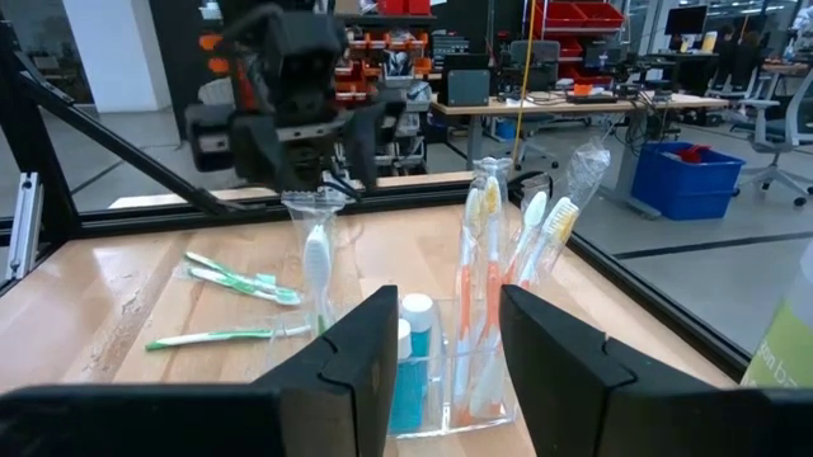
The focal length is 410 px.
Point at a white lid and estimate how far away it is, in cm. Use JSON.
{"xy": [416, 304], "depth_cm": 30.5}
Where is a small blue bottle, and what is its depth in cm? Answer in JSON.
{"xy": [408, 401], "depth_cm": 29.7}
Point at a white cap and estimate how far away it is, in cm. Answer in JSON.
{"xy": [408, 329], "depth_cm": 28.2}
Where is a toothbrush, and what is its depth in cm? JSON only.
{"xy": [535, 213], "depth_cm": 33.0}
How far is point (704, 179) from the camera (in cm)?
268.0
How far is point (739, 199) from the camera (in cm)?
310.2
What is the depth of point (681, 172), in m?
2.645
